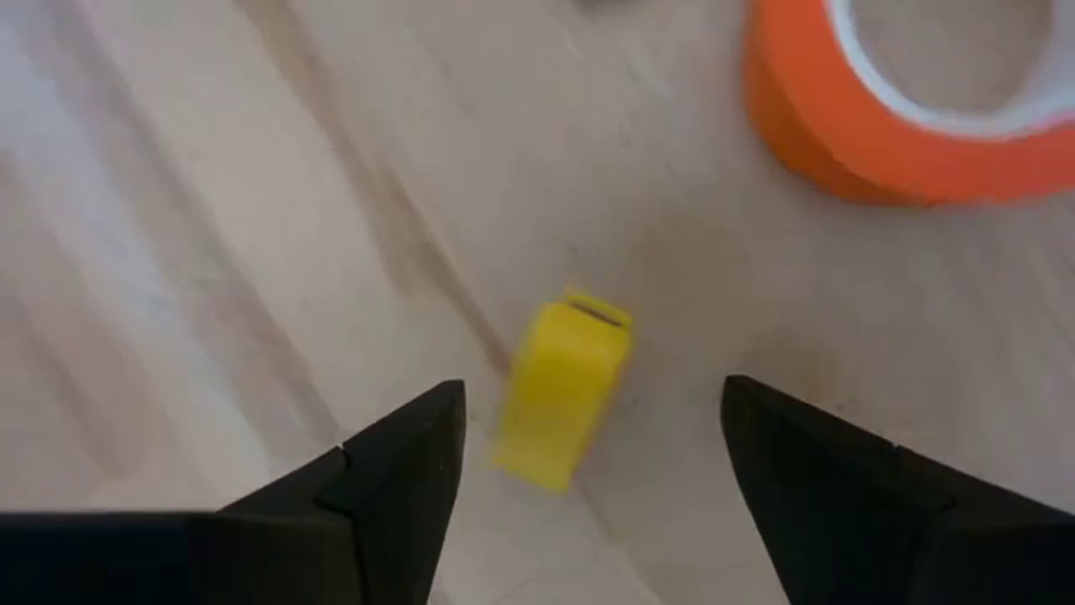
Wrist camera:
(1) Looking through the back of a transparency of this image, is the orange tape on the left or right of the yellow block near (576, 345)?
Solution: left
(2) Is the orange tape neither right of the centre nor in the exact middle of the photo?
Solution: no
